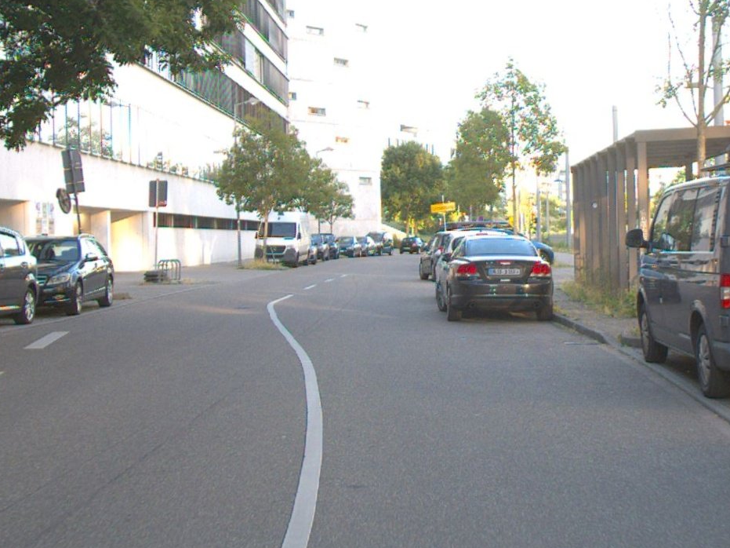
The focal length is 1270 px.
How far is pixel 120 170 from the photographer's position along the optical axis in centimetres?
4817

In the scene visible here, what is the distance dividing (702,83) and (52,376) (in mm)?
8792

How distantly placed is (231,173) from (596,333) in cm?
4123

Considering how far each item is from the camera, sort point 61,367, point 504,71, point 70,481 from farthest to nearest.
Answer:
point 504,71 > point 61,367 > point 70,481

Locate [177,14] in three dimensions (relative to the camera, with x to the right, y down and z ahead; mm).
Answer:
(-2615, -3464, 17883)

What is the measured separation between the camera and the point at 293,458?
860 centimetres

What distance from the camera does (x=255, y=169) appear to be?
2191 inches

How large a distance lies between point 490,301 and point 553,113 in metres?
23.8

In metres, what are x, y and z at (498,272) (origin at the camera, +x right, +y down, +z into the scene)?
(2.19, -0.02, 20.73)

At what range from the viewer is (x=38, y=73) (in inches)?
808

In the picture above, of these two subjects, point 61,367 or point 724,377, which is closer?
point 724,377

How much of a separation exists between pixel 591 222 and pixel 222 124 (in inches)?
1821

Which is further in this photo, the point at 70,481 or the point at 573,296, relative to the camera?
the point at 573,296

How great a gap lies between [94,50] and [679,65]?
29.5 ft

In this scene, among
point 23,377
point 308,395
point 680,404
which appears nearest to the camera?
point 680,404

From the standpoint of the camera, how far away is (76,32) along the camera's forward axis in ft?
55.5

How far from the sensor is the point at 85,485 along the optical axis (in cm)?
781

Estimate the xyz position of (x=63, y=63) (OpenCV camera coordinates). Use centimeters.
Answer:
(-468, -312, 2004)

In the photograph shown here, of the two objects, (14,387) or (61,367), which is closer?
(14,387)

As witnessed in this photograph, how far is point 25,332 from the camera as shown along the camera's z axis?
2043 centimetres

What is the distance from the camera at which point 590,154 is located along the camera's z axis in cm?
2534

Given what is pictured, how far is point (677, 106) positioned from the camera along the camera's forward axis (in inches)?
655

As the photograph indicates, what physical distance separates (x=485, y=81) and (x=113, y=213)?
17288mm
